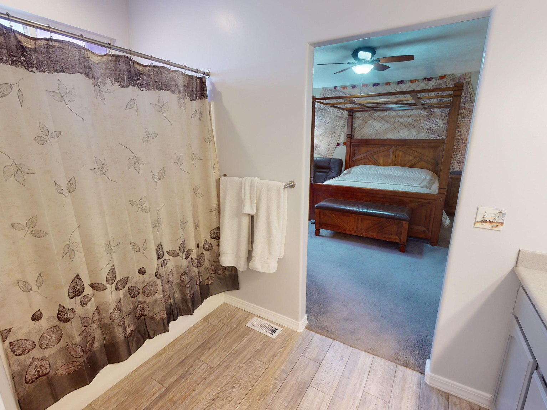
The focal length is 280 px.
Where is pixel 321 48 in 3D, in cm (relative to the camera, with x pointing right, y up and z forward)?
(50, 163, 291)

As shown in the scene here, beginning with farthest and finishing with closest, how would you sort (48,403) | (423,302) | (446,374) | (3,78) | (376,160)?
(376,160), (423,302), (446,374), (48,403), (3,78)

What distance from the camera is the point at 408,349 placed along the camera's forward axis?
6.19 feet

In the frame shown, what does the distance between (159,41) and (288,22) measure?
105 cm

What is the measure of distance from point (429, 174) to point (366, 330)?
3.13m

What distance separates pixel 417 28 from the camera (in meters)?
1.32

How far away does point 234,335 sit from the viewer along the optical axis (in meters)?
2.01

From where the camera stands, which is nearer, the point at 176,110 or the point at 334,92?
the point at 176,110

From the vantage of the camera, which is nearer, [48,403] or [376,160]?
[48,403]

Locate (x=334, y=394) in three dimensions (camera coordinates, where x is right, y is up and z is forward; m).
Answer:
(0.34, -1.06, 1.56)

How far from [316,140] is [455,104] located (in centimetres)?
280

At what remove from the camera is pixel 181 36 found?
193cm

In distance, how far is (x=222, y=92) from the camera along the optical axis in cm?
189

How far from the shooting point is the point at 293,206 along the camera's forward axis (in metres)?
1.83

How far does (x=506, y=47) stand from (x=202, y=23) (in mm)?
1648

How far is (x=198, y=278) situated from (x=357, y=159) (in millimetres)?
4029

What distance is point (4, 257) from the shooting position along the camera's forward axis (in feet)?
3.54

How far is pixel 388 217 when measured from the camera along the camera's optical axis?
340 centimetres

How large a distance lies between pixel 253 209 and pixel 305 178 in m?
0.40

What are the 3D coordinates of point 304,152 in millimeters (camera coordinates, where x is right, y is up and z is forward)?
(190, 321, 1711)

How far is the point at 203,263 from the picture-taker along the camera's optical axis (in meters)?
2.05

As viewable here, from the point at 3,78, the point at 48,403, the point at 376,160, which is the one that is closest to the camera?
the point at 3,78

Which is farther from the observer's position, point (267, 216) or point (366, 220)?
point (366, 220)
